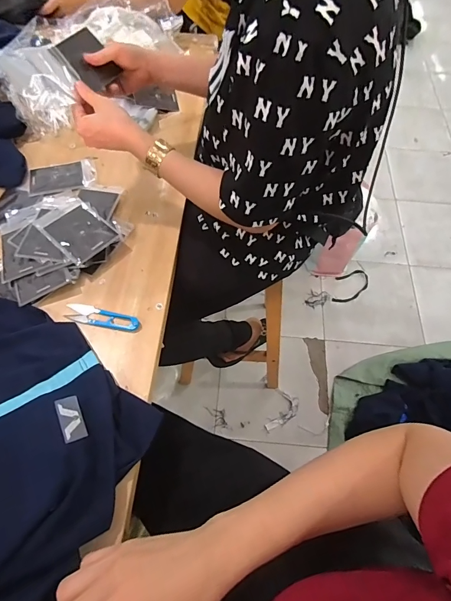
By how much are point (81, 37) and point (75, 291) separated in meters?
0.403

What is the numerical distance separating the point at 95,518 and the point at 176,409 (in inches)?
32.82

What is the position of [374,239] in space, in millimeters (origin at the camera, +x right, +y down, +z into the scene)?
(676, -274, 1608)

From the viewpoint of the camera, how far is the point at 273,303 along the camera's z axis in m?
0.878

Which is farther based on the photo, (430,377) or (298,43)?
(430,377)

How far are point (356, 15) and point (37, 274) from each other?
21.07 inches

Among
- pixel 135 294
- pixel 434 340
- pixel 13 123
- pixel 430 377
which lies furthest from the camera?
pixel 434 340

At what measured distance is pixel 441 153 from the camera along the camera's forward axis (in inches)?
75.12

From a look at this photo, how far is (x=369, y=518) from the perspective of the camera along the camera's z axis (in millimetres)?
290

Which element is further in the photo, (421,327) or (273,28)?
(421,327)

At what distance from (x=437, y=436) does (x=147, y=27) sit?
110.1 centimetres

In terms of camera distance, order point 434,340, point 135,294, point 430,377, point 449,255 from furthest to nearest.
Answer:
point 449,255 > point 434,340 > point 430,377 > point 135,294

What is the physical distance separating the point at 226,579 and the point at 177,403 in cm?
100.7

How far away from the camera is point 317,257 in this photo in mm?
1525

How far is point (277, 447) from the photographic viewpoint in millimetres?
1213

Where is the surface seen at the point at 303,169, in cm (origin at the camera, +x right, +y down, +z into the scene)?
(9.1, -15.4, 41.6)

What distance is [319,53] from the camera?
0.324m

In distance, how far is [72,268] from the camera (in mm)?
576

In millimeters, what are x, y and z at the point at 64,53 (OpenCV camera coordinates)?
(-242, -372, 534)

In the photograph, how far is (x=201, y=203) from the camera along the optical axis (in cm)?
53.6

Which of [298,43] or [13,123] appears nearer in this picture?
[298,43]

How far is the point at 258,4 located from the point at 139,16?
79.5cm

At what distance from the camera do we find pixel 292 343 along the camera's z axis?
138.5cm
